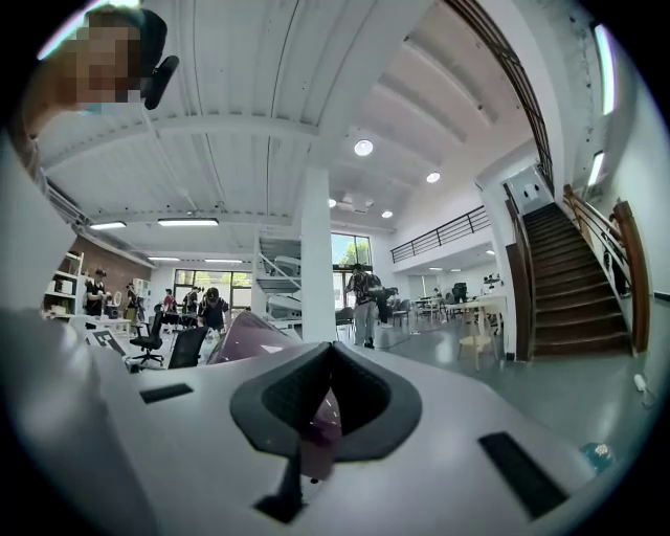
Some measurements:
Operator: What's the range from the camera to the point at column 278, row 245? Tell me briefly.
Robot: It's 1.75 m away.
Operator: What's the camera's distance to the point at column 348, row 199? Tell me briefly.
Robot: Estimated at 6.66 m.
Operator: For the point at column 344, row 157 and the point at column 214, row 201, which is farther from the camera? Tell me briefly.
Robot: The point at column 344, row 157 is the farther one.
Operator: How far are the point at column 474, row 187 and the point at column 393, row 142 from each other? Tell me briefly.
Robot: I get 3.45 m.
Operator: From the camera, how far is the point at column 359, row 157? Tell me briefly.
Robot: Approximately 5.08 m.
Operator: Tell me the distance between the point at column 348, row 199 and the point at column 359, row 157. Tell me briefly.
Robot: Around 1.90 m.
